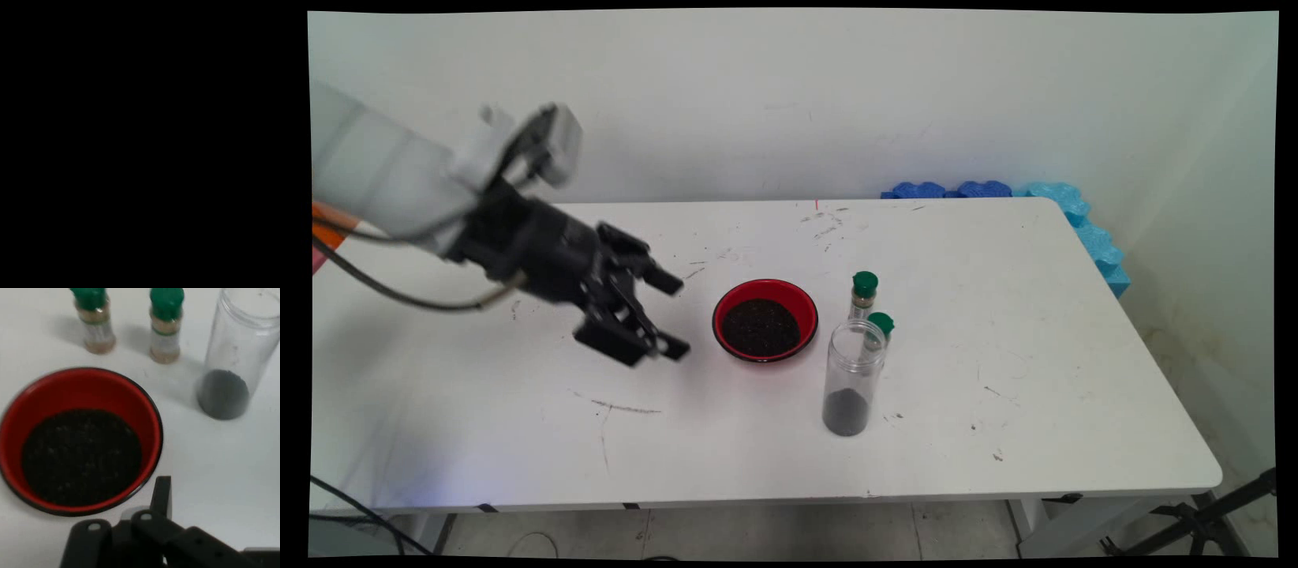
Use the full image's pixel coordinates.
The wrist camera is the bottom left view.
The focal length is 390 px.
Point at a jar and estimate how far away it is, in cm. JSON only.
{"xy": [239, 352], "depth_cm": 34.3}
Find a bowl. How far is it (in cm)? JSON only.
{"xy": [77, 439], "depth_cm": 39.3}
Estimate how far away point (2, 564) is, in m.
0.375
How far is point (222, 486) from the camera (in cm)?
43.2
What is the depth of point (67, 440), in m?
0.391
